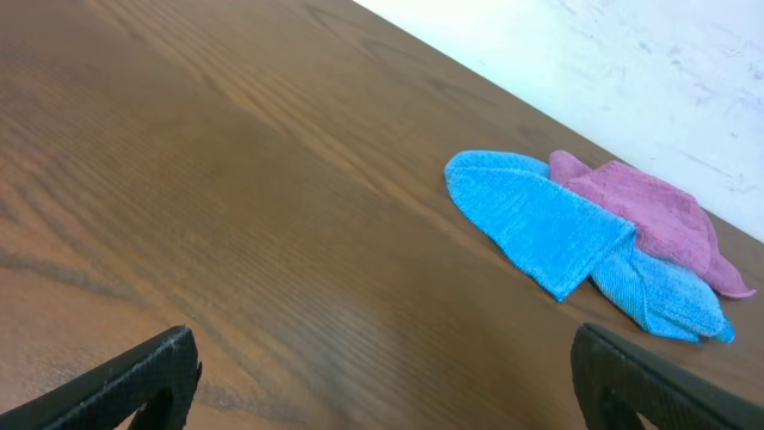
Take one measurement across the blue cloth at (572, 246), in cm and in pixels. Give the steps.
True span ≈ 26.6 cm
Endpoints: (450, 163), (701, 335)
Apparent span = √((701 − 450)² + (335 − 163)²) = 304 px
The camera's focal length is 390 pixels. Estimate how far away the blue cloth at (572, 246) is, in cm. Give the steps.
Distance from the camera = focal length × true span ÷ apparent span = 390 × 26.6 ÷ 304 = 34.1 cm
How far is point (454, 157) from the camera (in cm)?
39.0
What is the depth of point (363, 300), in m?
0.258
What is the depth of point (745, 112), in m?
0.475
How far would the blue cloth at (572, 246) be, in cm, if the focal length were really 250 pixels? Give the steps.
Distance from the camera = focal length × true span ÷ apparent span = 250 × 26.6 ÷ 304 = 21.9 cm
